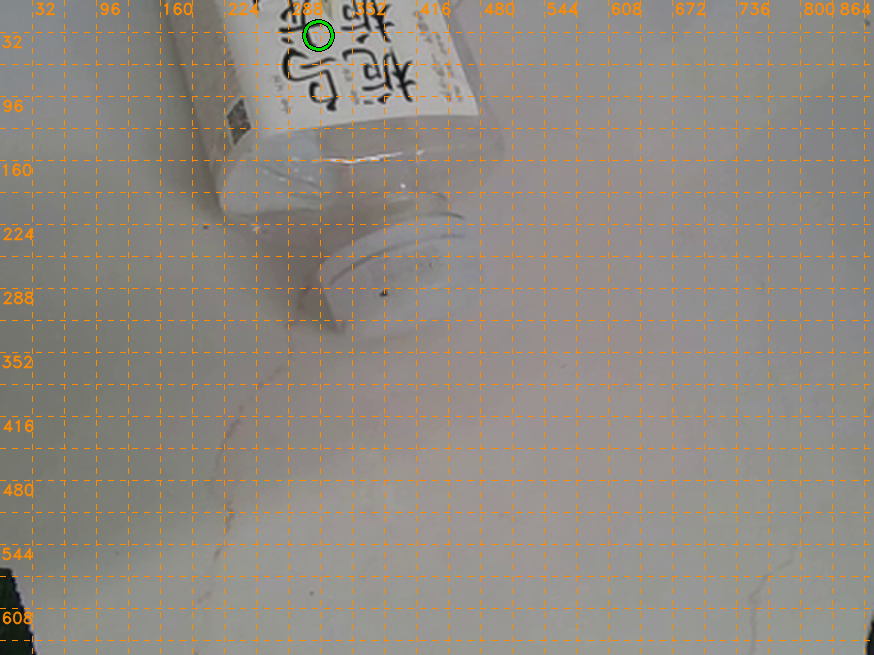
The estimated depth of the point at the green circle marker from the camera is 8.1 in.
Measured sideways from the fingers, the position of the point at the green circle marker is 1.1 in to the left.
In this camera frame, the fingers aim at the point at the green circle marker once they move up.
